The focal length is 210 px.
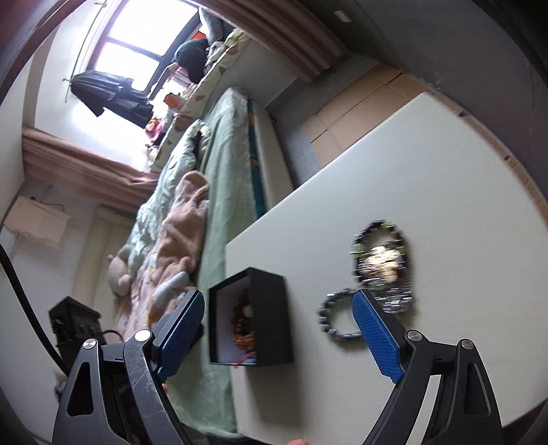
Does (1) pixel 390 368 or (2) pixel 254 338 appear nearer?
(1) pixel 390 368

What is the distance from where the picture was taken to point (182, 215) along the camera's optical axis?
53.3 centimetres

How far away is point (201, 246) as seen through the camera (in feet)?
1.670

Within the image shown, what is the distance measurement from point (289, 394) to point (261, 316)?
10.7 centimetres

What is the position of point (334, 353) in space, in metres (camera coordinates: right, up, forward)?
(0.058, -0.120, 0.185)

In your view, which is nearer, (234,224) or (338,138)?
(234,224)

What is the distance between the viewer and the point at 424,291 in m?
0.142

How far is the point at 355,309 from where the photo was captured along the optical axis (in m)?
0.106

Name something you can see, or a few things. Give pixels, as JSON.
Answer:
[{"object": "grey ring", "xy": [337, 318]}]

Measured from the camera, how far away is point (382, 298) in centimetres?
16.9

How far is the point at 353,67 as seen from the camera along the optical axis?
0.964 metres

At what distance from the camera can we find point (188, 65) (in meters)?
1.215

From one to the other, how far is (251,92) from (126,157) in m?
1.411

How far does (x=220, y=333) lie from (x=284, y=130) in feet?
4.384

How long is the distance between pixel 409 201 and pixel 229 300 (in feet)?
0.906

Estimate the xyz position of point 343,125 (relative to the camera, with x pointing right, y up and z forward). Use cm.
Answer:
(32.5, 54.7, 90.6)

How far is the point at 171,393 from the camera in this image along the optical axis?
1.451ft

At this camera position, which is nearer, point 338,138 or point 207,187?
point 207,187
